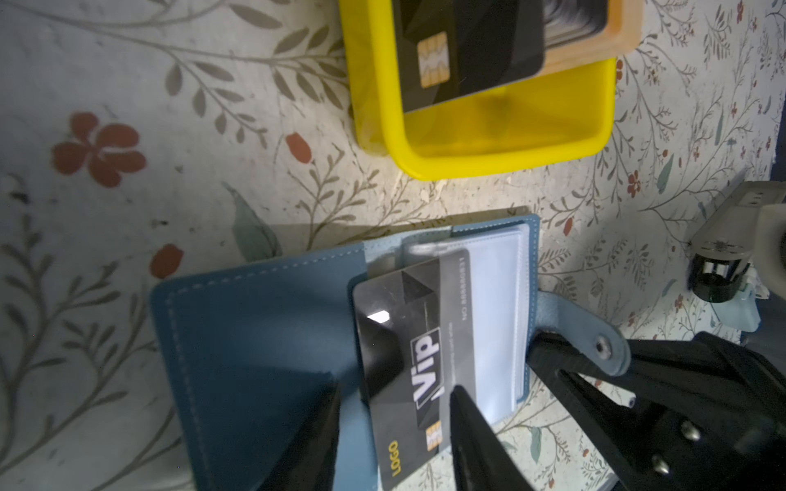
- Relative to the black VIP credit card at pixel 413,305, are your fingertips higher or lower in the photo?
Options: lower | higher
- lower
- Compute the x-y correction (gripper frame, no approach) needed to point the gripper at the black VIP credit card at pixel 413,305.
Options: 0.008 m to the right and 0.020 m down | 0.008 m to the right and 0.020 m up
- 0.008 m to the right and 0.020 m up
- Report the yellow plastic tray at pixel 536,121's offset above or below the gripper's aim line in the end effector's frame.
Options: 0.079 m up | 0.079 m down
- 0.079 m up
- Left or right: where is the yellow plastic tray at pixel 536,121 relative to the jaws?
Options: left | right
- right
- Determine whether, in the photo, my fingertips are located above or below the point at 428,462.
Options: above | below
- above
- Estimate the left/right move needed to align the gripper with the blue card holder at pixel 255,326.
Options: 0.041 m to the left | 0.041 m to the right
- 0.041 m to the left
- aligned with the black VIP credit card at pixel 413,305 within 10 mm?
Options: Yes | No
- No
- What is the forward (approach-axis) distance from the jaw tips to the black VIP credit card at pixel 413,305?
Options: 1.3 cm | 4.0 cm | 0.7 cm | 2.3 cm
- 2.3 cm
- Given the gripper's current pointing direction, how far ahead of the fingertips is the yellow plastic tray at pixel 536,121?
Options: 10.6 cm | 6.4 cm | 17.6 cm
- 6.4 cm
